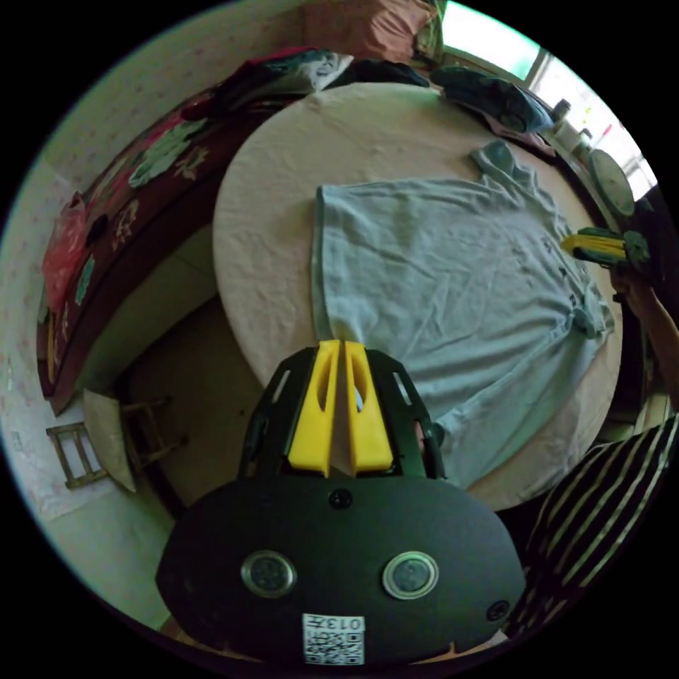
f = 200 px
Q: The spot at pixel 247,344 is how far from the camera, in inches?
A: approx. 8.1 inches
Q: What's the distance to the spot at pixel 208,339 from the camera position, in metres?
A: approx. 1.115 metres
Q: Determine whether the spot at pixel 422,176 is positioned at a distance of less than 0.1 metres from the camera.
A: no
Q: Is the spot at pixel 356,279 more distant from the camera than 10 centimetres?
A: yes
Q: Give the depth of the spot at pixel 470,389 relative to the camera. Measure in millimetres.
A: approx. 195 millimetres
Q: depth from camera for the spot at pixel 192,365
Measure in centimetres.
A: approx. 110.3 centimetres
